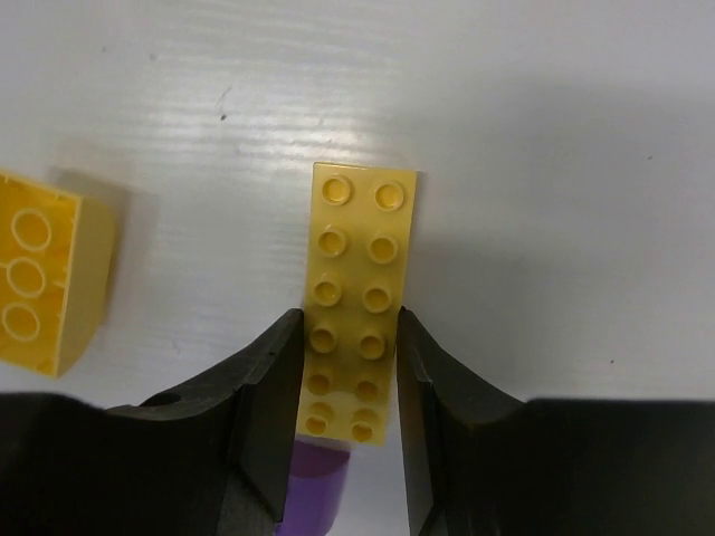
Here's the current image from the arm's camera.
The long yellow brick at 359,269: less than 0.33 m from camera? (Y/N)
Y.
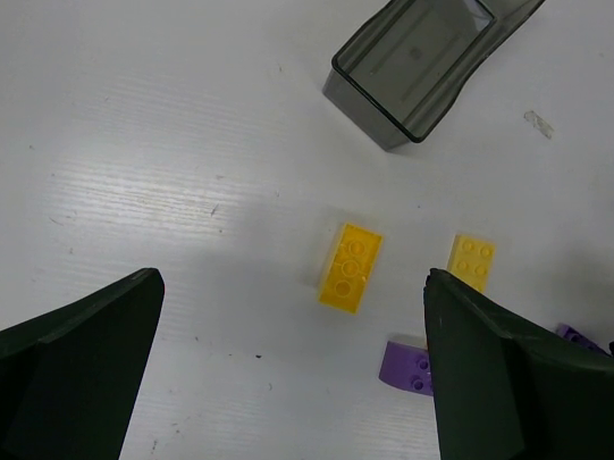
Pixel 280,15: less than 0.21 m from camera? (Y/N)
N.
